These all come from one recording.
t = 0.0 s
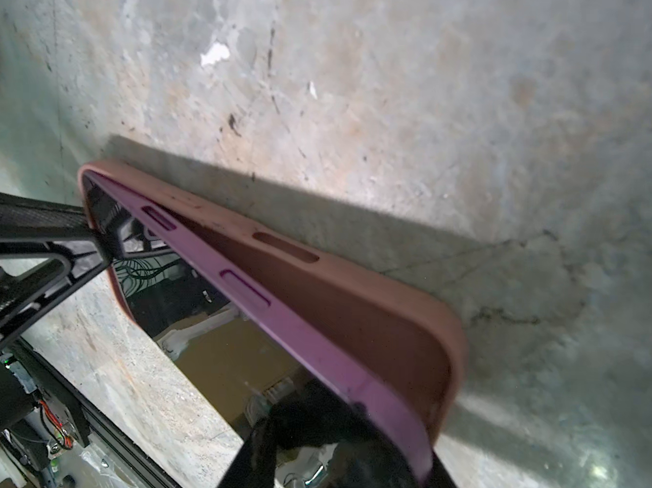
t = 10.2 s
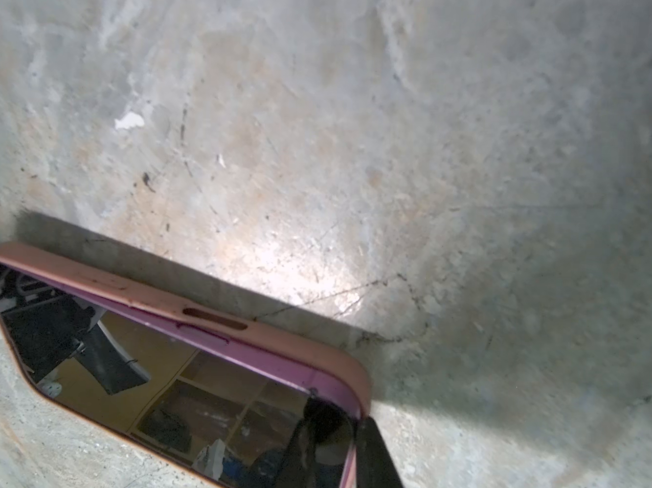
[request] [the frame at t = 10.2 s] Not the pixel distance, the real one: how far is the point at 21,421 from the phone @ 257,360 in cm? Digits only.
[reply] 19.1
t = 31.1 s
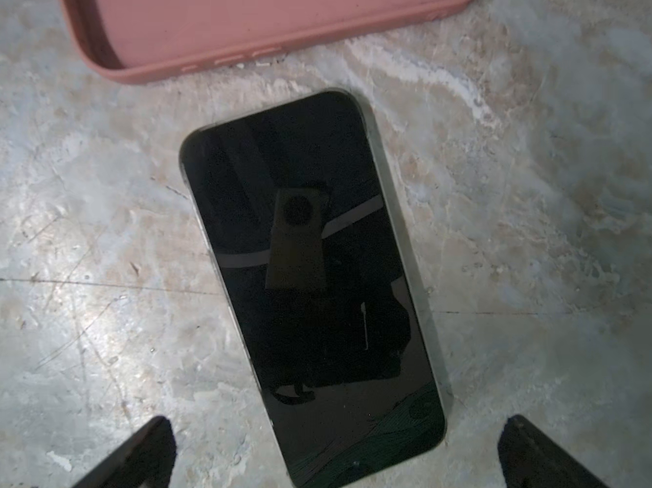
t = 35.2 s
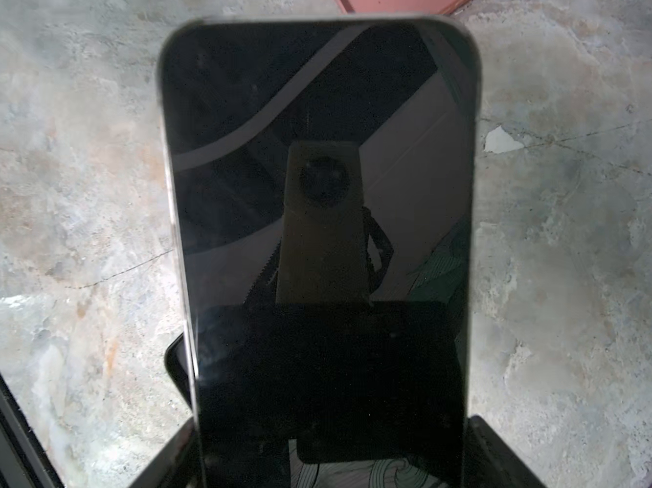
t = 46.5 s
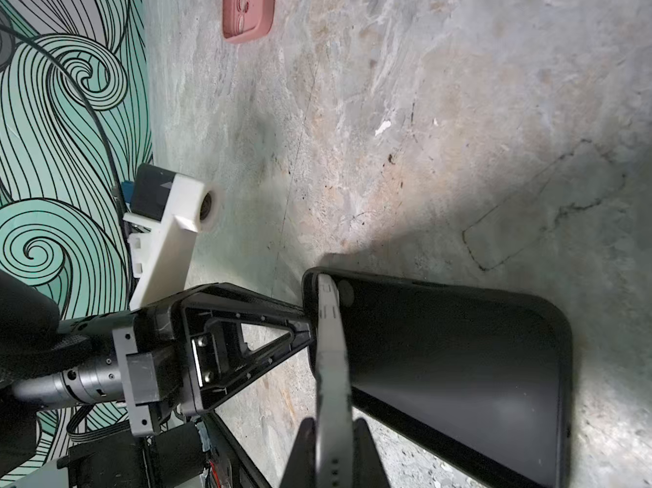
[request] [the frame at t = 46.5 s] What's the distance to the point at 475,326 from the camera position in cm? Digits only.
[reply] 13.5
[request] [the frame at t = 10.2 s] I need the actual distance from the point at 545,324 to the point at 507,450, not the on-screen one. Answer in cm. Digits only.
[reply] 4.1
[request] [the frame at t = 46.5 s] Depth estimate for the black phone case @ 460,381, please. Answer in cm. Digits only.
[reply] 14.2
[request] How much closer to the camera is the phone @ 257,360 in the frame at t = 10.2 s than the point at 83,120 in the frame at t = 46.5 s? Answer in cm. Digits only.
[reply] 50.8
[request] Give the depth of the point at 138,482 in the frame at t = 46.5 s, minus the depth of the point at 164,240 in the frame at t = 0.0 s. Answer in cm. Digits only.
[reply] 26.1
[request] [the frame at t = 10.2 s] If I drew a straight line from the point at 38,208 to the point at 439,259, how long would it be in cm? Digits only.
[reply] 14.2
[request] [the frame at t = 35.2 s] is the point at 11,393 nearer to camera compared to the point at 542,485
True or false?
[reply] False
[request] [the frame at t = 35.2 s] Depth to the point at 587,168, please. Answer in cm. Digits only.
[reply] 18.2
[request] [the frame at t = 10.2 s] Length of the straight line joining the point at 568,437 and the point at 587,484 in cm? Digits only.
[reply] 1.6
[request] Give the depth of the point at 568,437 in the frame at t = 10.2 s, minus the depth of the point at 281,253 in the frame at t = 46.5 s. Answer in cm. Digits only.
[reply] -17.7
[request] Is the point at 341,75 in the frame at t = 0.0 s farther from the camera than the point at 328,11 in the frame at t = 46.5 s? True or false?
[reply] False
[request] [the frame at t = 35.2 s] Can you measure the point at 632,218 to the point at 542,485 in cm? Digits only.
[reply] 18.3
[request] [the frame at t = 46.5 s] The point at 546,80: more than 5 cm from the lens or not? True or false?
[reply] True
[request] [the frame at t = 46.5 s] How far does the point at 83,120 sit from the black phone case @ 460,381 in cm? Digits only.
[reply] 72.3
